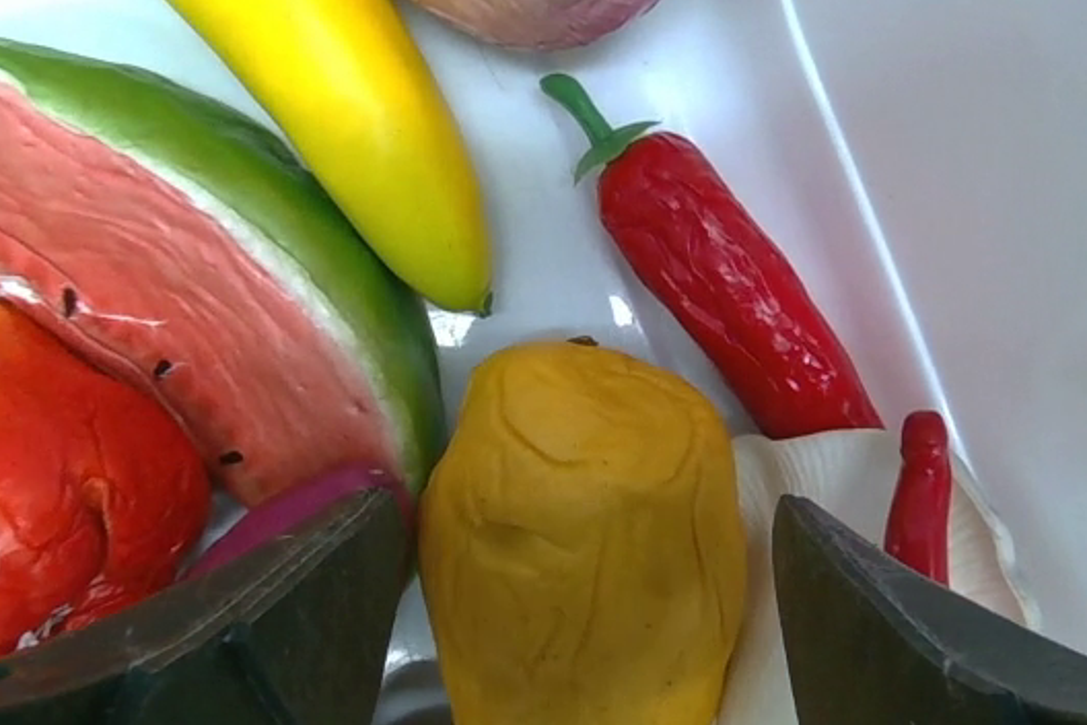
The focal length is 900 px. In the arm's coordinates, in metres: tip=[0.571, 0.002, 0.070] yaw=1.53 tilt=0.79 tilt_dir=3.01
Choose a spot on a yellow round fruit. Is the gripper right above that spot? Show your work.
Yellow round fruit: at (583, 528)
Where the gripper would land: (582, 508)
Gap right in the image ~ 0.000 m
Gap up in the image ~ -0.003 m
Image right, in the arm's axes = (cos(yaw), sin(yaw)) = (cos(1.53), sin(1.53)) = (0.041, 0.999)
Image up, in the arm's axes = (-sin(yaw), cos(yaw)) = (-0.999, 0.041)
Move = gap right * image right + gap up * image up = 0.000 * (0.041, 0.999) + (-0.003) * (-0.999, 0.041) = (0.003, 0.000) m
Goal = tip + move = (0.571, 0.002) + (0.003, 0.000) = (0.574, 0.002) m
Distance to move = sqrt(0.003**2 + 0.000**2) = 0.003 m
Lined up (within 0.02 m)? 0.003 < 0.02, so yes
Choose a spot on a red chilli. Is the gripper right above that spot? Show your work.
Red chilli: at (705, 260)
Where the gripper would land: (582, 508)
Gap right in the image ~ 0.024 m
Gap up in the image ~ 0.043 m
Image right, in the arm's axes = (cos(yaw), sin(yaw)) = (cos(1.53), sin(1.53)) = (0.041, 0.999)
Image up, in the arm's axes = (-sin(yaw), cos(yaw)) = (-0.999, 0.041)
Move = gap right * image right + gap up * image up = 0.024 * (0.041, 0.999) + 0.043 * (-0.999, 0.041) = (-0.042, 0.026) m
Goal = tip + move = (0.571, 0.002) + (-0.042, 0.026) = (0.529, 0.028) m
Distance to move = sqrt((-0.042)**2 + 0.026**2) = 0.049 m
Lined up (within 0.02 m)? 0.049 >= 0.02, so no
